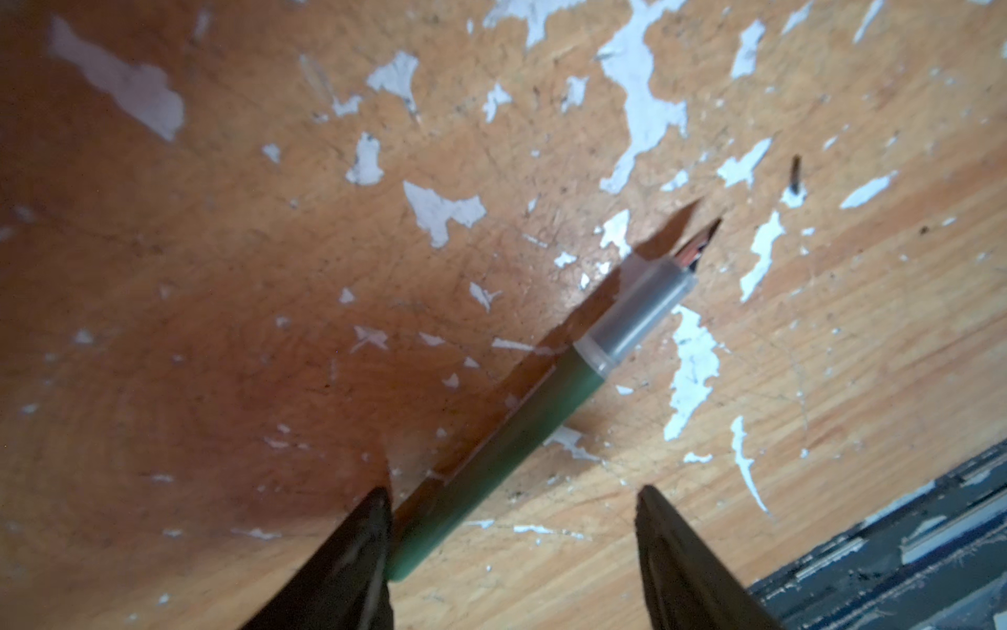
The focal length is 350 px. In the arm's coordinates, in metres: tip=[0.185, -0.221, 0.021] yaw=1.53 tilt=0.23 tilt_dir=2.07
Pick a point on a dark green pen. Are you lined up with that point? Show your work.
Dark green pen: at (523, 421)
Going straight down, the gripper lands at: (501, 473)
Offset right in the image ~ 0.004 m
Offset up in the image ~ 0.021 m
Image right, in the arm's axes = (cos(yaw), sin(yaw)) = (cos(1.53), sin(1.53)) = (0.041, 0.999)
Image up, in the arm's axes = (-sin(yaw), cos(yaw)) = (-0.999, 0.041)
Move = offset right * image right + offset up * image up = 0.004 * (0.041, 0.999) + 0.021 * (-0.999, 0.041) = (-0.021, 0.005) m
Goal = tip + move = (0.185, -0.221) + (-0.021, 0.005) = (0.164, -0.216) m
Distance to move = sqrt((-0.021)**2 + 0.005**2) = 0.022 m
Lined up (within 0.02 m)? 0.022 >= 0.02, so no
